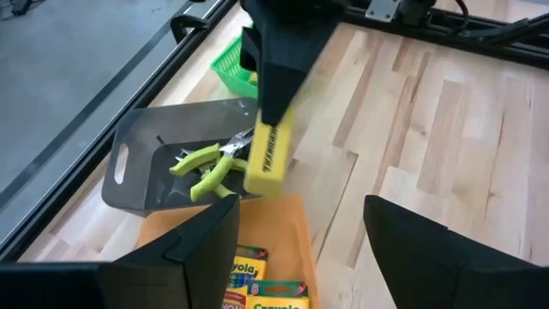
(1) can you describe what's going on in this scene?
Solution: a dark gripper is holding a yellow box over a light wood table. below it are an orange bin with crayola boxes and a dark grey bin with a green-handled tool, with a bright green basket behind. two black gripper fingers show at the bottom of the view.
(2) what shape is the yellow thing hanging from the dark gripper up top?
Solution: it's a long rectangular box shape.
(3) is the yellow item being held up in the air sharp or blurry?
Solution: a bit blurry
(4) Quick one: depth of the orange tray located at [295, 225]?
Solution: Looks like 354 mm.
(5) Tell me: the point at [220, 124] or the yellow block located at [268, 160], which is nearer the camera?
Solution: The yellow block located at [268, 160] is the nearer one.
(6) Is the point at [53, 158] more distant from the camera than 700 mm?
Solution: yep
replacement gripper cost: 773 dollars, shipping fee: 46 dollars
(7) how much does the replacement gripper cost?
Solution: 773 dollars
